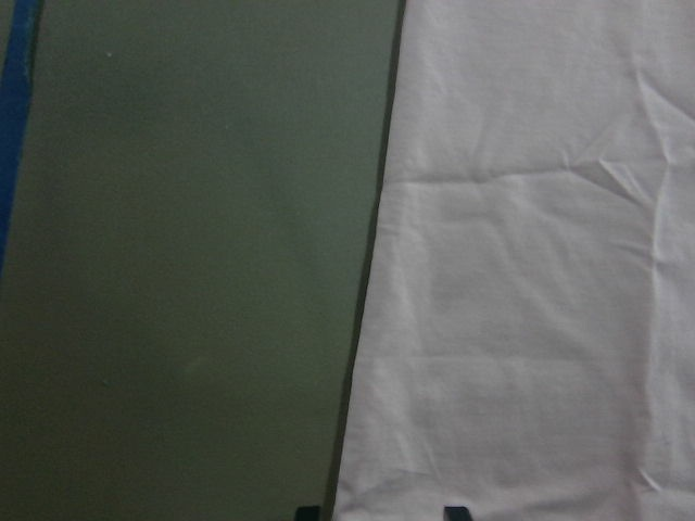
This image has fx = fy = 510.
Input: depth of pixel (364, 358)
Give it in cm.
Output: 16.9
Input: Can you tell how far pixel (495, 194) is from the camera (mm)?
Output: 180
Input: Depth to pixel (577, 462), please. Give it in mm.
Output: 174
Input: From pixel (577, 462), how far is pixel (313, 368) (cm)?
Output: 9.7
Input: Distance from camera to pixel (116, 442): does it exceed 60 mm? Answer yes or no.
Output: yes
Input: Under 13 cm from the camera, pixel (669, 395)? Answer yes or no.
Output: no
